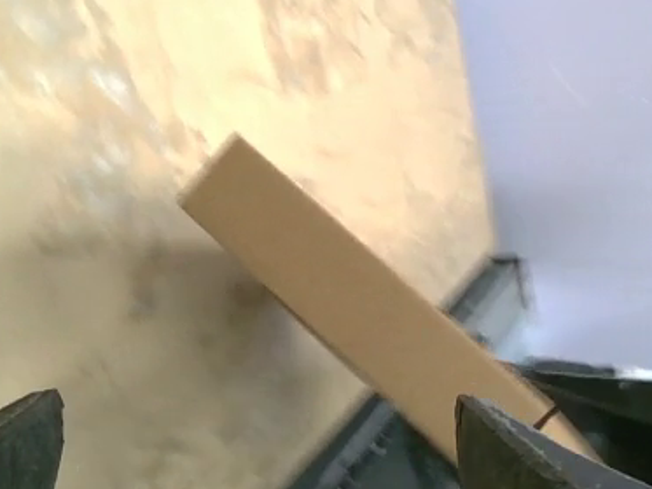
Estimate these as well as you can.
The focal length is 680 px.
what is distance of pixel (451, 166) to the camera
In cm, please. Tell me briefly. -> The camera sees pixel (451, 166) at a depth of 69.7 cm.
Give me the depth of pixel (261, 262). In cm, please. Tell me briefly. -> The distance between the lens and pixel (261, 262) is 24.7 cm.
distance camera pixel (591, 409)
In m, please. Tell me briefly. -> Pixel (591, 409) lies at roughly 0.263 m from the camera.
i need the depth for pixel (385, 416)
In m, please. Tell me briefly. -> Measured from the camera, pixel (385, 416) is 0.515 m away.
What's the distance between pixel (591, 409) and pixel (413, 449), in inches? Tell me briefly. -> Going straight from pixel (591, 409) to pixel (413, 449) covers 11.8 in.
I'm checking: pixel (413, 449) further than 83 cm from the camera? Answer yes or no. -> no
